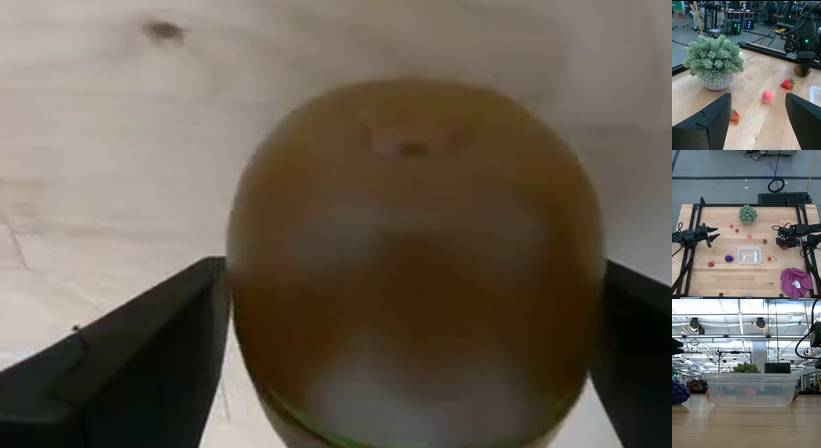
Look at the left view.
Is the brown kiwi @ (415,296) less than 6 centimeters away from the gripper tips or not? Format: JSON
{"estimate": true}
